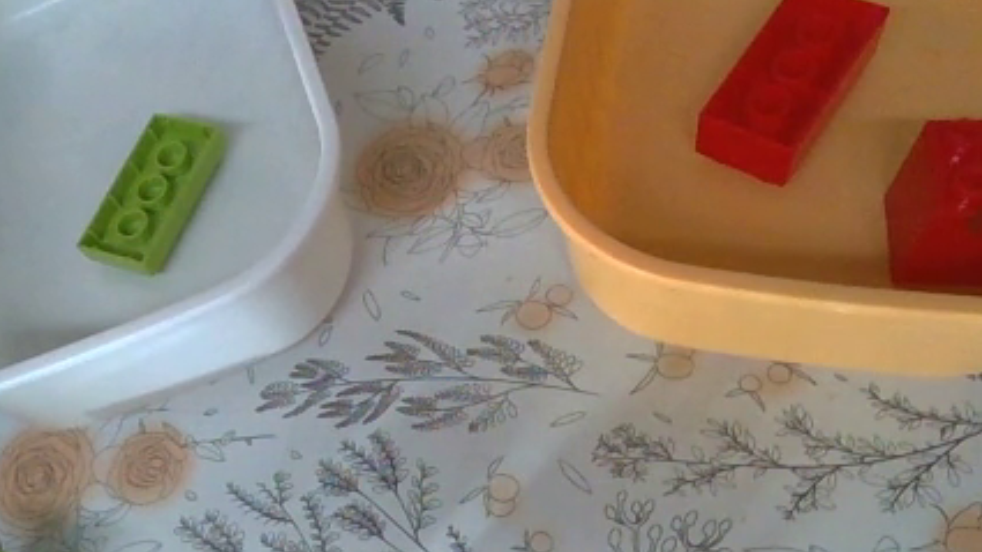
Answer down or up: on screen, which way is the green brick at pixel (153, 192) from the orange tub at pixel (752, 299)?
up
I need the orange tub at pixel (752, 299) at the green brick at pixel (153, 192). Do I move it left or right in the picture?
left
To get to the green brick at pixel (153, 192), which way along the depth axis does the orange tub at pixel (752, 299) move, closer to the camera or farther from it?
farther
